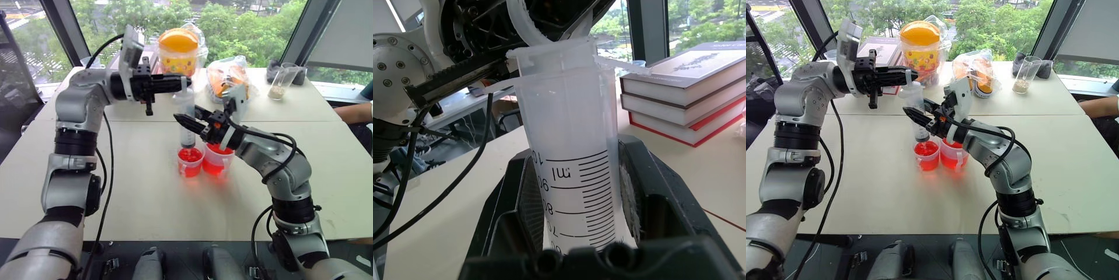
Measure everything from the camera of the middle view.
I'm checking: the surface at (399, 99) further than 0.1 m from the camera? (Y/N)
Y
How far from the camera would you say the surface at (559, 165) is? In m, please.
around 0.081 m
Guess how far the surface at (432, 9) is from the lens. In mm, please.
around 114 mm
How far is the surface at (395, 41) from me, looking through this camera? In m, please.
around 0.159 m
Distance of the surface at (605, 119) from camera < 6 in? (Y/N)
Y
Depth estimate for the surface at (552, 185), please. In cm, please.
around 8.5 cm
